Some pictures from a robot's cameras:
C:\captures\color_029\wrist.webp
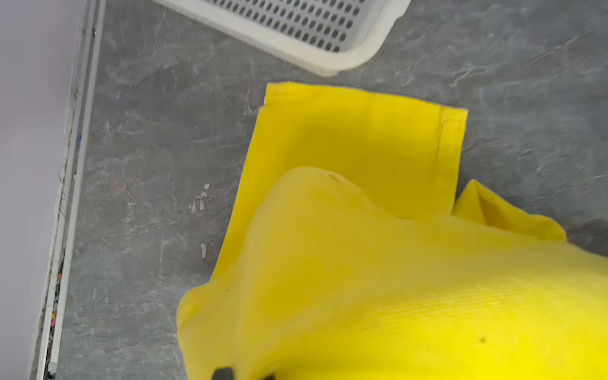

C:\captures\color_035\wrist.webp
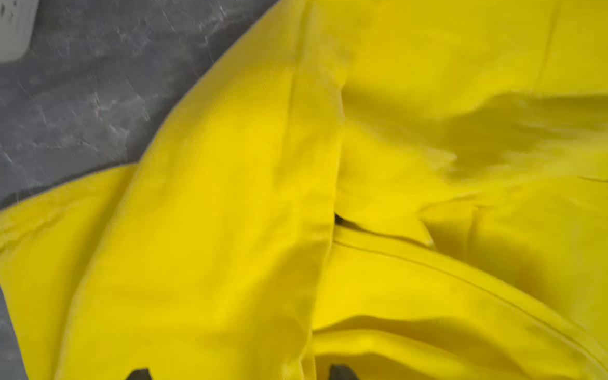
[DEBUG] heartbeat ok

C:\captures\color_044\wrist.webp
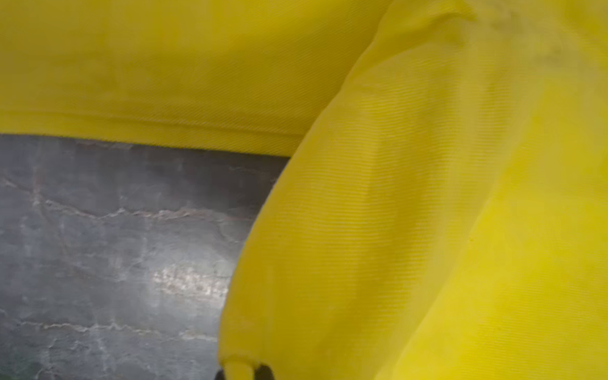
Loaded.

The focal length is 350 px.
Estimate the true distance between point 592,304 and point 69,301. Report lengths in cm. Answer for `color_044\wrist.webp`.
approximately 28.5 cm

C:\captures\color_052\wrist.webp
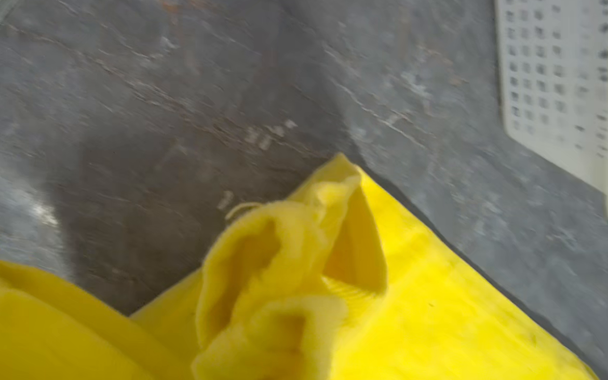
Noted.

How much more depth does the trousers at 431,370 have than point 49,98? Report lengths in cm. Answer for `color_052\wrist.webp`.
approximately 17.9 cm

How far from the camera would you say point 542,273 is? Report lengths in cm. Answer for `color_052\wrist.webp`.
approximately 39.6 cm

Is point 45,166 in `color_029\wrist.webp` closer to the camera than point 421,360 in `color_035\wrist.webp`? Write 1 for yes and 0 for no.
0

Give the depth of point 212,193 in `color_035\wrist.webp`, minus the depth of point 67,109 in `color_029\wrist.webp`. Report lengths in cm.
-24.1 cm

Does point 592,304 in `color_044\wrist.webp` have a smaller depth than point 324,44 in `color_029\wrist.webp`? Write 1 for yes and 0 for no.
1

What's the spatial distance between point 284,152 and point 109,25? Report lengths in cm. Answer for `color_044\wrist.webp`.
approximately 11.6 cm

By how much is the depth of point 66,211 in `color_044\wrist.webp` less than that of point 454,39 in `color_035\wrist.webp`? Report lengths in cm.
9.8 cm

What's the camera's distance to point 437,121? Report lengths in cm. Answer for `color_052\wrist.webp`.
approximately 29.9 cm

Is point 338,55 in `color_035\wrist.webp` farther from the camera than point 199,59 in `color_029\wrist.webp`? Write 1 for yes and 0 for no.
0

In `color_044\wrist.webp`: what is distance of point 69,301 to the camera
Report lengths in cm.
approximately 18.9 cm

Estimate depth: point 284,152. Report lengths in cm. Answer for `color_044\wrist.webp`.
approximately 20.0 cm

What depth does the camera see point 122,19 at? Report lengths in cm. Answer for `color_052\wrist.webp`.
approximately 19.2 cm

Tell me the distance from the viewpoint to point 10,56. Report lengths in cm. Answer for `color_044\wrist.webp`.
approximately 16.6 cm

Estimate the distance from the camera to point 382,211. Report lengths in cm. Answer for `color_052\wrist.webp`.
approximately 29.5 cm

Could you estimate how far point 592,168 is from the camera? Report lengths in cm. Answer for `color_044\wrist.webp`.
approximately 20.2 cm

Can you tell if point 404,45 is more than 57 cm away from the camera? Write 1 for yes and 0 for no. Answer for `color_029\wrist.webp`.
0

